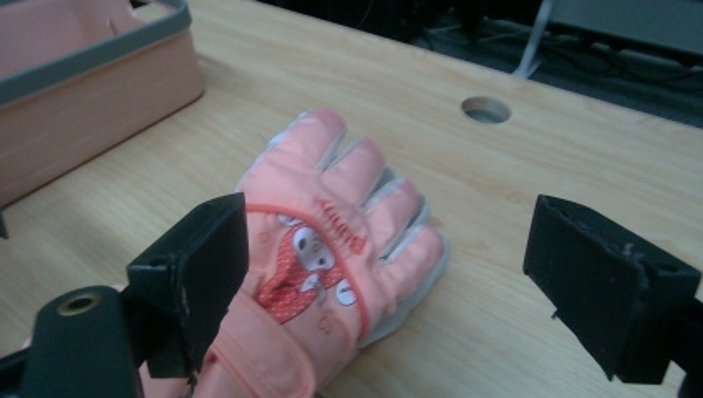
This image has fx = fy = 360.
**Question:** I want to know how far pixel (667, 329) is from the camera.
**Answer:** It's 6.2 cm away.

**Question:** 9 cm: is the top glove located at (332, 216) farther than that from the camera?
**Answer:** Yes.

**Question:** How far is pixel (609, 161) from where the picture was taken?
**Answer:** 31.5 cm.

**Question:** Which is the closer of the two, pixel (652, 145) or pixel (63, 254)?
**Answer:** Pixel (63, 254) is closest.

